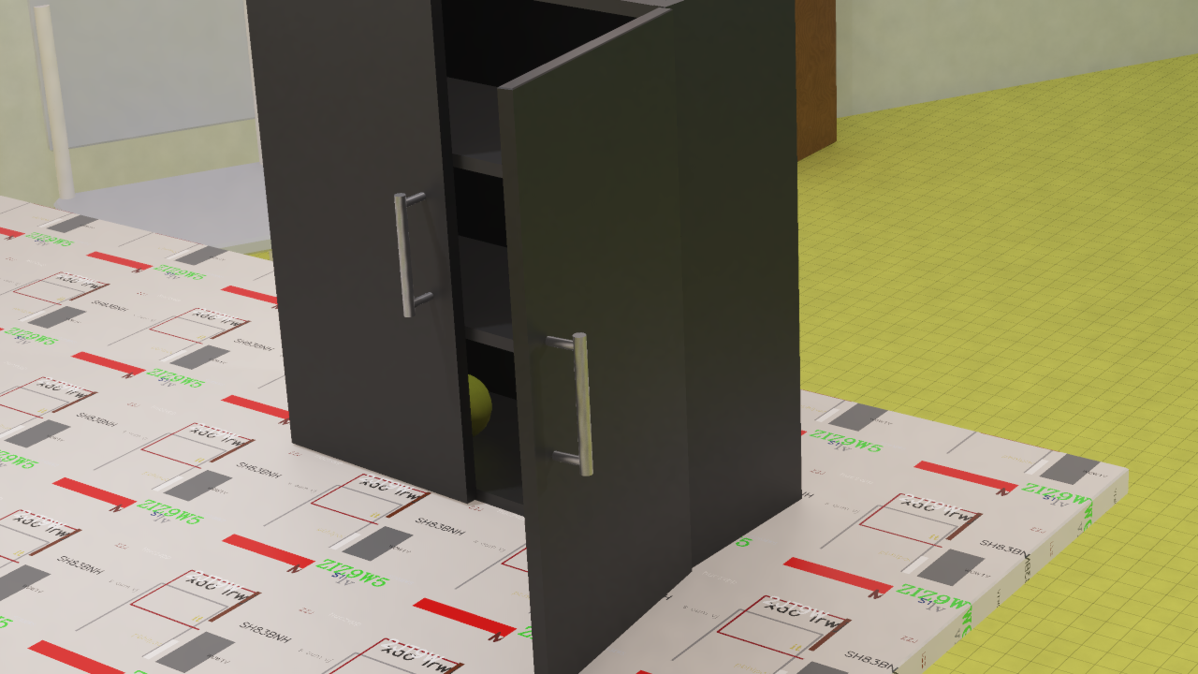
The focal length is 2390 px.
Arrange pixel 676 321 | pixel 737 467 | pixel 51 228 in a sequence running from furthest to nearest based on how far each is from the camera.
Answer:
pixel 51 228, pixel 737 467, pixel 676 321

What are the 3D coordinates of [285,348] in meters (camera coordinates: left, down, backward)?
(0.323, 0.012, -2.466)

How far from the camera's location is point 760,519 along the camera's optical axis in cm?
229.2

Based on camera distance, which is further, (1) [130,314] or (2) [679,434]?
(1) [130,314]

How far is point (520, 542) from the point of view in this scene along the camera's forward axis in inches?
89.89

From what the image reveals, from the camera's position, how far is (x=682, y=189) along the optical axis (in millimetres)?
2082

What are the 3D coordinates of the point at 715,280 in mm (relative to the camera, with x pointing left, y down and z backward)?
(-105, -51, -2149)

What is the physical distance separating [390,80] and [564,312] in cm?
41.2

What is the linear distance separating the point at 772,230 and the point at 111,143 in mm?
3453

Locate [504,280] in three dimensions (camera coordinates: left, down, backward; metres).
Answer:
(0.095, -0.057, -2.409)

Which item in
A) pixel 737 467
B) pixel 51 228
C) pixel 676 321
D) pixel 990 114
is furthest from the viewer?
pixel 990 114

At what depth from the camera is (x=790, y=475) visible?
2.317m

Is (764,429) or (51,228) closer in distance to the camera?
(764,429)

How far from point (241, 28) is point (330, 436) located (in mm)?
2094

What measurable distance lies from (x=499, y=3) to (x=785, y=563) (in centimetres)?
63.2

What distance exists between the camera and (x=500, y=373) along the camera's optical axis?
256.7 cm

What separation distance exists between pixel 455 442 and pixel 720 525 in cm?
28.3

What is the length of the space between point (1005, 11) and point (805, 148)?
2.598 feet

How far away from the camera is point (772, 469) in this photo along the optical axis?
2290mm

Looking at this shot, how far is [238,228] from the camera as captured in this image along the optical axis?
418.1 cm

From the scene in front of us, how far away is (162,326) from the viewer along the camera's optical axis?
284.4cm

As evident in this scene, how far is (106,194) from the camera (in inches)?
172.86
